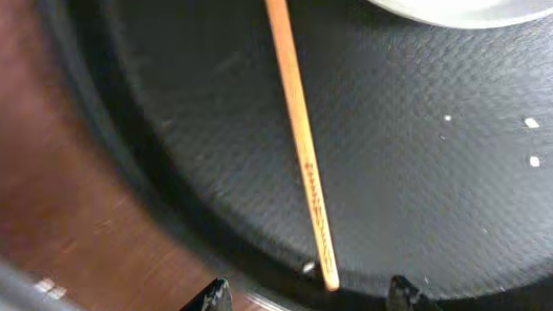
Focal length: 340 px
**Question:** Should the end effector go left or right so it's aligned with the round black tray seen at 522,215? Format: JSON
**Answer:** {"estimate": "right"}

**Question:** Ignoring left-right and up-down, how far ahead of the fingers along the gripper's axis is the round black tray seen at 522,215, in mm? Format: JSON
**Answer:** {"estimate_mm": 90}

